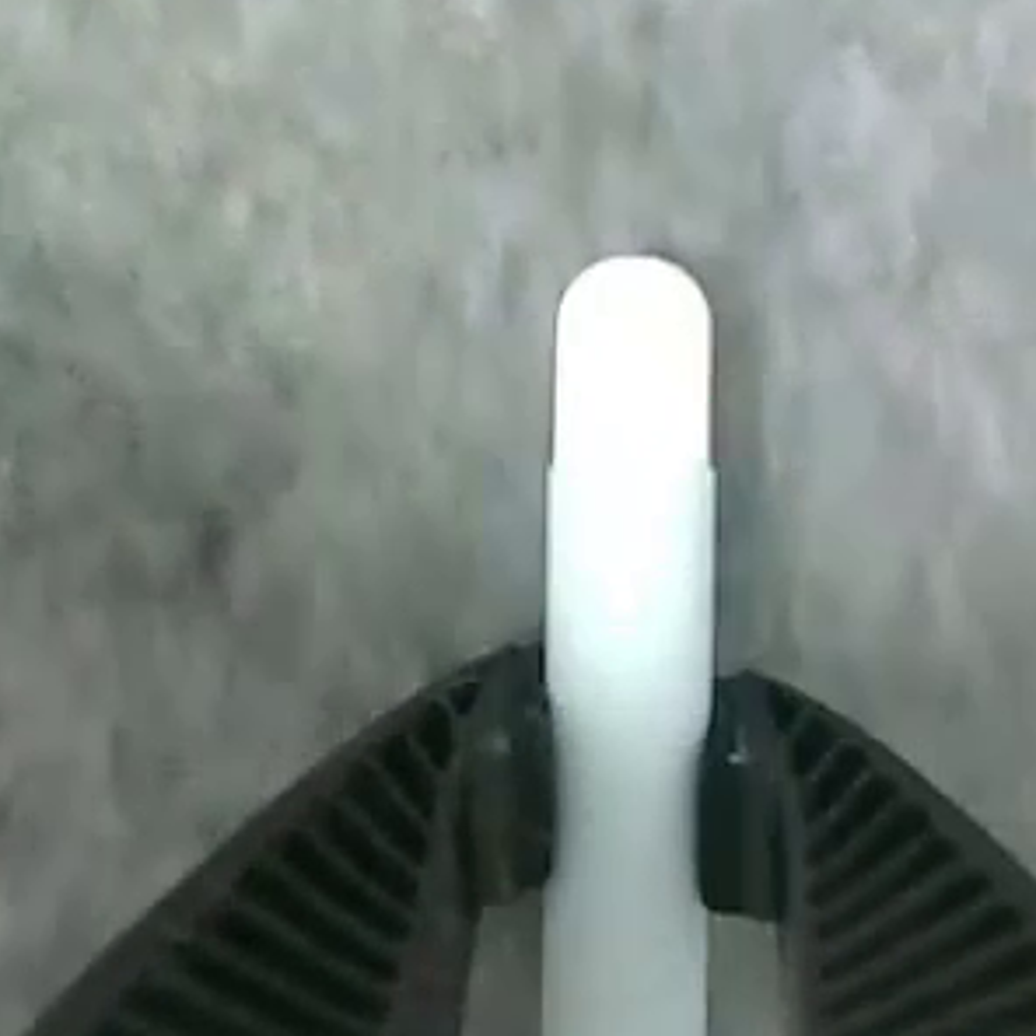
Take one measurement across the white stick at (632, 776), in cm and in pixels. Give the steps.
True size ≈ 1.1 cm
Edges: (553, 776), (697, 777)
Apparent size = √((697 − 553)² + (777 − 776)²) = 144 px
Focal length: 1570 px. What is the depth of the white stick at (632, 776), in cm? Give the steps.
Depth = focal length × true size ÷ apparent size = 1570 × 1.1 ÷ 144 = 12.0 cm
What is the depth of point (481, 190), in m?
0.117
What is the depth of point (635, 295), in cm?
11.6
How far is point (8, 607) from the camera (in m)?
0.118
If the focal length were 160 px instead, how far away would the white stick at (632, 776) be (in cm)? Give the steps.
Depth = focal length × true size ÷ apparent size = 160 × 1.1 ÷ 144 = 1.2 cm
